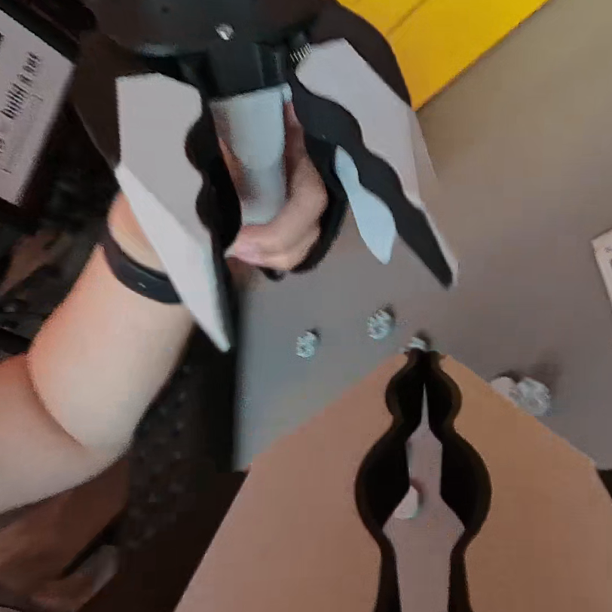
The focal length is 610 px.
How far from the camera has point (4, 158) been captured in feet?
2.454

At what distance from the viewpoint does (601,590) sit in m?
0.065

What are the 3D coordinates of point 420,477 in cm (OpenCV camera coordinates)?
(5.4, 8.0, 26.6)

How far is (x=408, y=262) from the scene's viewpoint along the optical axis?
13.63 inches

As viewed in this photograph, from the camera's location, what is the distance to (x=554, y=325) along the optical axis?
9.85 inches

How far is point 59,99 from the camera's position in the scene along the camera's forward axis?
808 millimetres

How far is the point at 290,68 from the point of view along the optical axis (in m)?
0.234

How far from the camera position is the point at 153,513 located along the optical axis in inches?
15.07

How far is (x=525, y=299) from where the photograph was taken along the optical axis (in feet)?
0.884

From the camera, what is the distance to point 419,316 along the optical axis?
0.319 metres
